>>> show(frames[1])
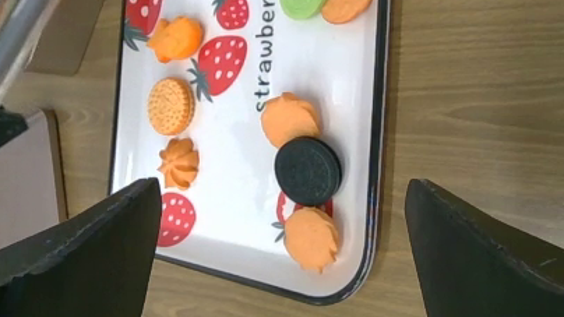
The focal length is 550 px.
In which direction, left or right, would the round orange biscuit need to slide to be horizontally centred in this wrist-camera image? right
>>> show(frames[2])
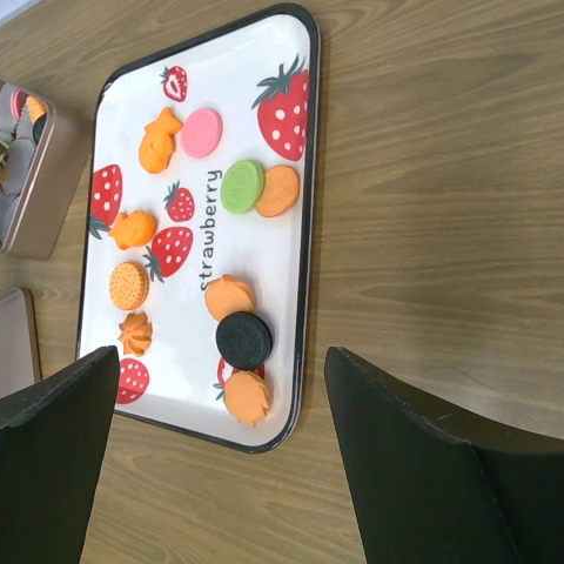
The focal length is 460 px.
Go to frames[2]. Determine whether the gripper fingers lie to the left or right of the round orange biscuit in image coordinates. right
